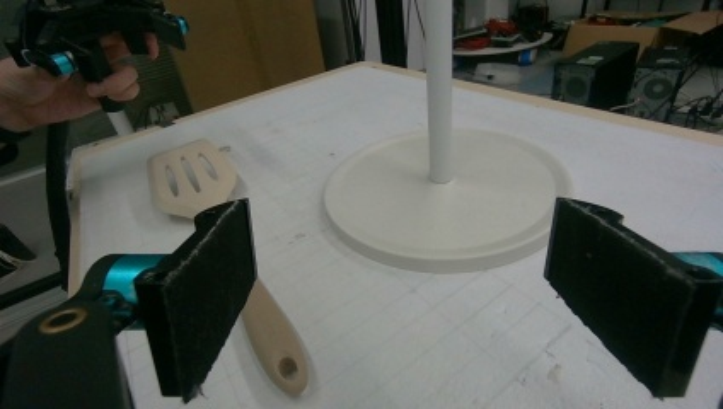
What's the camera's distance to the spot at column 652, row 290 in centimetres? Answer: 6.5
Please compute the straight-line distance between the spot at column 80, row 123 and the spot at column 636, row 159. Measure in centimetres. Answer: 283.7
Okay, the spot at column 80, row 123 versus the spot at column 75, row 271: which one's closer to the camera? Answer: spot at column 75, row 271
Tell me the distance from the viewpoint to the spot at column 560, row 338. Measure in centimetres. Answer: 19.7
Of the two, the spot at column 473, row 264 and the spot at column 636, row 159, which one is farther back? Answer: spot at column 636, row 159
